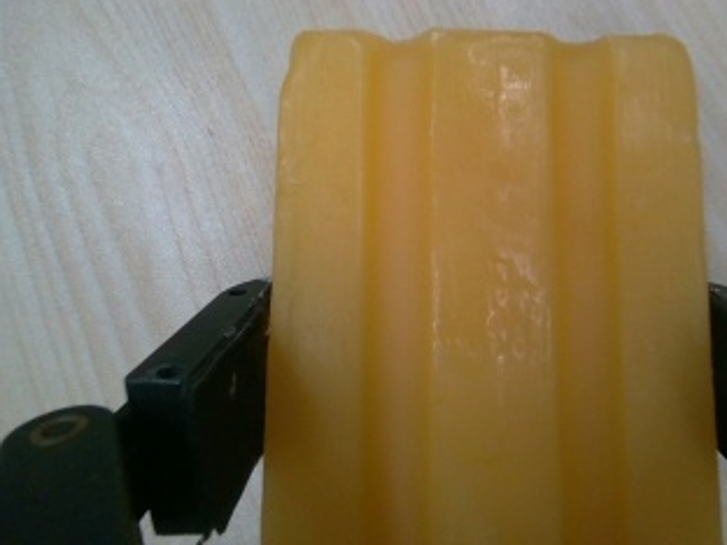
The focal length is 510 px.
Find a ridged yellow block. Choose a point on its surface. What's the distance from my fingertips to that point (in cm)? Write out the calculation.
Where the fingertips would meet: pixel (472, 294), depth ≈ 11.2 cm
Ridged yellow block: pixel (492, 413), depth ≈ 7.2 cm
Forward = object depth − fingertip depth = 7.2 − 11.2 = -4.0 cm
Right of the fingertips ≈ 0.0 cm
Down from the fingertips ≈ 1.5 cm
Distance = √(forward² + right² + down²) = √((-4.0)² + 0.0² + 1.5²) = 4.3 cm
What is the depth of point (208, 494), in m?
0.07
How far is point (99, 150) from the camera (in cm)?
11.5
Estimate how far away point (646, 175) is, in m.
0.08
